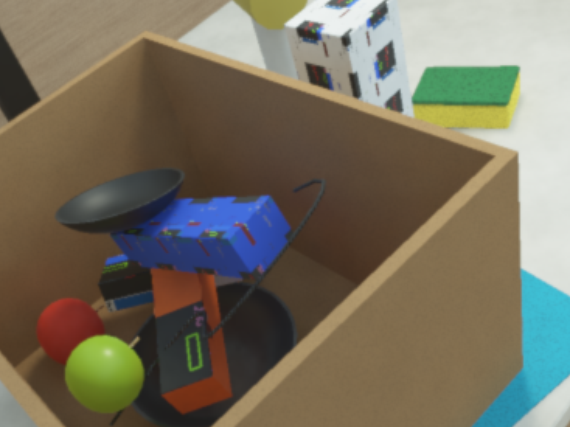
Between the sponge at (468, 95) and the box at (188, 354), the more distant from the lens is the sponge.
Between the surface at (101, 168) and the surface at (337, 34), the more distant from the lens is the surface at (101, 168).
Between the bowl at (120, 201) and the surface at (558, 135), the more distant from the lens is the surface at (558, 135).
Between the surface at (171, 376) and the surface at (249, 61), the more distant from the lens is the surface at (249, 61).
